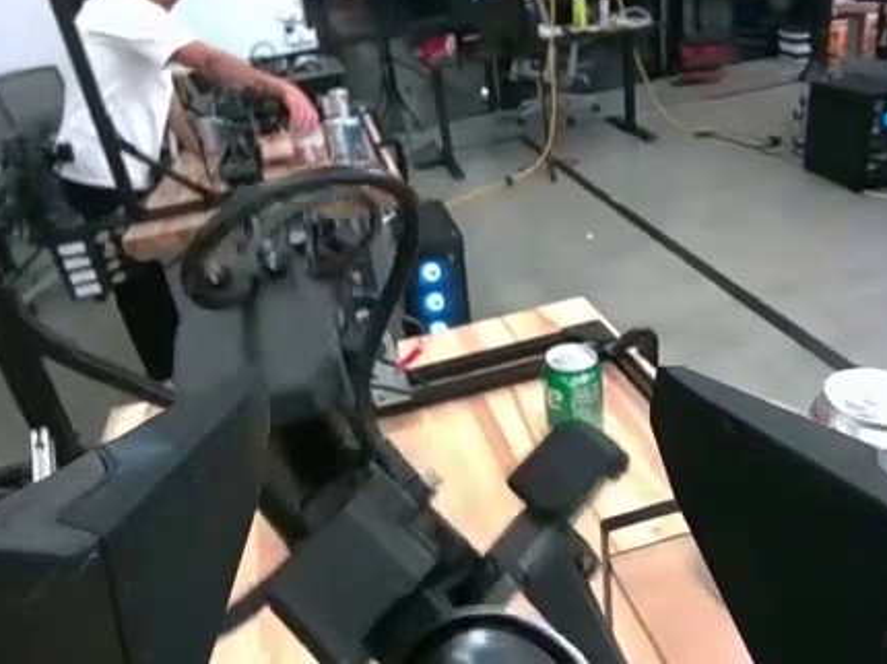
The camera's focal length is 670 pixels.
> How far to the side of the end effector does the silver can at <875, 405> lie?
9.9 inches right
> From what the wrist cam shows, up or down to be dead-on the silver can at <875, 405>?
Down
